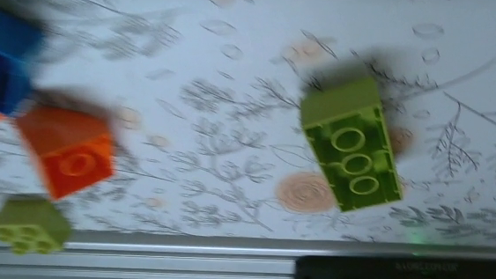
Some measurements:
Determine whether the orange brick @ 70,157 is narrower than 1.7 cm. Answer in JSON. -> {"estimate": false}
